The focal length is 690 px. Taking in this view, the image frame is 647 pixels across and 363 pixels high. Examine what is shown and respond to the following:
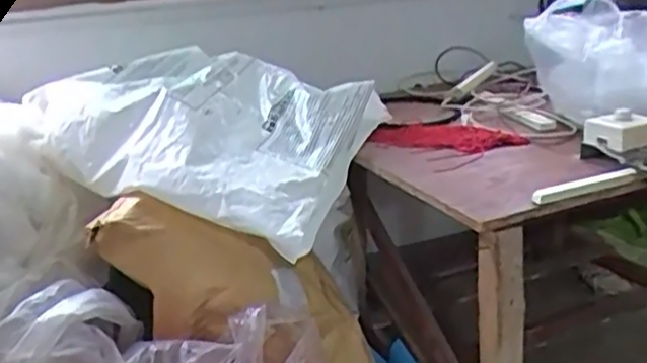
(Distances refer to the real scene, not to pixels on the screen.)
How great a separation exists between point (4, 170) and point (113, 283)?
0.28m

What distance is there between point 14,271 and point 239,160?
41.8 centimetres

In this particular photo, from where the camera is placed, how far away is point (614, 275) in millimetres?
1942

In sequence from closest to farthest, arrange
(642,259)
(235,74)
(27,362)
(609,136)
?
(27,362) < (609,136) < (235,74) < (642,259)

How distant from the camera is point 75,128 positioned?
4.368ft

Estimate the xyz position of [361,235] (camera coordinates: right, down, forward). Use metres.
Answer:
(0.103, 0.146, 1.856)

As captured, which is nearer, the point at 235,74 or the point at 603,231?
the point at 235,74

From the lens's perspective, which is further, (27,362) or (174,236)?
(174,236)

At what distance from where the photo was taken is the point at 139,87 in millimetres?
1395

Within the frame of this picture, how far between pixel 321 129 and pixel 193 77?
0.915 feet

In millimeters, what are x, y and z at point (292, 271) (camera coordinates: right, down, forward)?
(-61, 178, 1363)

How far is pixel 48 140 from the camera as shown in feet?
4.40

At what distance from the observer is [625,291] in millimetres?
1911

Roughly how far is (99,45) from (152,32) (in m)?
0.12

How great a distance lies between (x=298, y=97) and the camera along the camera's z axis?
142.0 cm

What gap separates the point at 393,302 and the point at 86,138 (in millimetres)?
804

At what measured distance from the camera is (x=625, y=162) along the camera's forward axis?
3.655 feet

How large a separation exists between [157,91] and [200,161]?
21.6 cm

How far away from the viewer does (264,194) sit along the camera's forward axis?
1.22m

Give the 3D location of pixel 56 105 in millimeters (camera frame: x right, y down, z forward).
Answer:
(-529, -150, 1361)

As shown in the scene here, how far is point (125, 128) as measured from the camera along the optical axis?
1.30 metres

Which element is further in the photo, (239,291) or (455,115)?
(455,115)

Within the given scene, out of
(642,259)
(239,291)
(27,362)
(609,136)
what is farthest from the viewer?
(642,259)
